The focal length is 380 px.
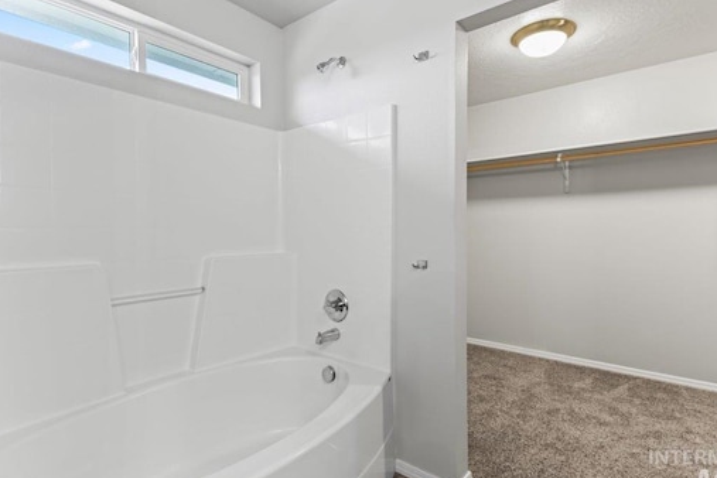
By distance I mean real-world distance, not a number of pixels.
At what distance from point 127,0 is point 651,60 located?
3.27 meters

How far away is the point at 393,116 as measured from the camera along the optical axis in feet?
6.19

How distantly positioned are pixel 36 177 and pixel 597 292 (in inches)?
146

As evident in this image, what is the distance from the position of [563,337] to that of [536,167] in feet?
5.05

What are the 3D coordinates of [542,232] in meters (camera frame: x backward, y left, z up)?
(-3.44, -1.69, 0.06)

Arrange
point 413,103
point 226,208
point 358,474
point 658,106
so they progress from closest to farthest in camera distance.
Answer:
1. point 358,474
2. point 413,103
3. point 226,208
4. point 658,106

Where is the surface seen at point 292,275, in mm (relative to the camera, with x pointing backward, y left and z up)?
(-2431, 412, -226)

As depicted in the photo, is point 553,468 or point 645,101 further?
point 645,101

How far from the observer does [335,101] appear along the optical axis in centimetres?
218

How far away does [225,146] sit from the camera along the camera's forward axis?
215cm

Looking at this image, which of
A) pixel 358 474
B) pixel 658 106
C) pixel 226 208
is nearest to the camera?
pixel 358 474

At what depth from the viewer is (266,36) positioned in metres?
2.39

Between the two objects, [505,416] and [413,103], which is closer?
[413,103]

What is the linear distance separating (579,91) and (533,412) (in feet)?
8.20

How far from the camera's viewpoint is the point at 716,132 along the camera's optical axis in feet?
8.02

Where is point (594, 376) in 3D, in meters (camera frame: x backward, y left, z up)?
(-2.99, -1.88, -1.09)

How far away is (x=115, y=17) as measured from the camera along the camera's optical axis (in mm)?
1872

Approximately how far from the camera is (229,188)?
2190 mm

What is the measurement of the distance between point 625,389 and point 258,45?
11.4 ft

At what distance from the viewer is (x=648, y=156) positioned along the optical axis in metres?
2.90

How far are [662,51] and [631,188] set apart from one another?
1.00m

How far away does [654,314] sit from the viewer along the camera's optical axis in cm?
290

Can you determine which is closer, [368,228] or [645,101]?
[368,228]
